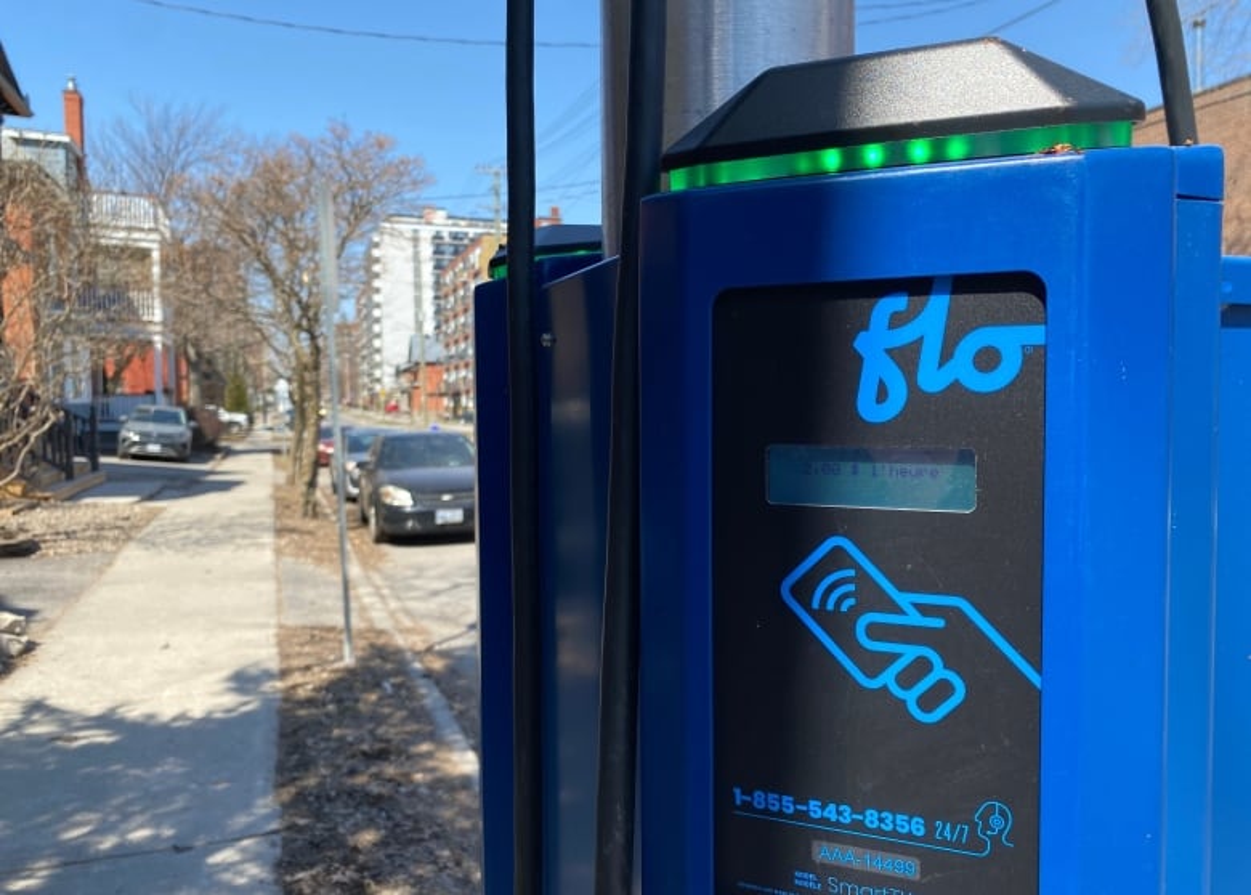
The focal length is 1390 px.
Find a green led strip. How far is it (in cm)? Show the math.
Location: (906, 154)
Edges: (669, 177), (1131, 132)
Span in the image = √((1131 − 669)² + (177 − 132)²) = 464 px
Actual span ≈ 21.5 cm
Distance from the camera = focal length × actual span / span in the image = 1390 × 21.5 / 464 = 64.4 cm
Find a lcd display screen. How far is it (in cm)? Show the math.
Location: (873, 478)
Edges: (767, 473), (975, 481)
Span in the image = √((975 − 767)² + (481 − 473)²) = 208 px
Actual span ≈ 10.0 cm
Distance from the camera = focal length × actual span / span in the image = 1390 × 10.0 / 208 = 66.8 cm
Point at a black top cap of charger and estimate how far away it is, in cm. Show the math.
Location: (898, 101)
Edges: (663, 159), (1139, 101)
Span in the image = √((1139 − 663)² + (159 − 101)²) = 480 px
Actual span ≈ 22.6 cm
Distance from the camera = focal length × actual span / span in the image = 1390 × 22.6 / 480 = 65.4 cm
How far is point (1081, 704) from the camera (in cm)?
62.5
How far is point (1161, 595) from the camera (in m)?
0.62
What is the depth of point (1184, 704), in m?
0.64
